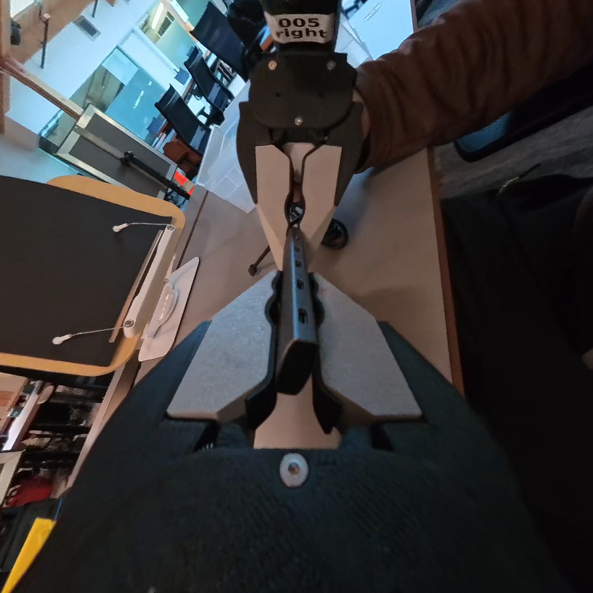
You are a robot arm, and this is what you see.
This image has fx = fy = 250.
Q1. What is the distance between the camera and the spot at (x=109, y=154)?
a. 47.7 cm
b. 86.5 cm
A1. b.

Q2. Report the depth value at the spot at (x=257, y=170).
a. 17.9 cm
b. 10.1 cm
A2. a.

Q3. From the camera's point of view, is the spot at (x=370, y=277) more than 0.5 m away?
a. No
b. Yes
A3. a.

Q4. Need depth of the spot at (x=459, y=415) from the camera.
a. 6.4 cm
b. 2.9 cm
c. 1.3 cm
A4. a.

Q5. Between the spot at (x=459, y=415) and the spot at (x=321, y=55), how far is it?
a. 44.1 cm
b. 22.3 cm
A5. b.

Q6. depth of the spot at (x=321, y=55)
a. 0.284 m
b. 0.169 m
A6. b.

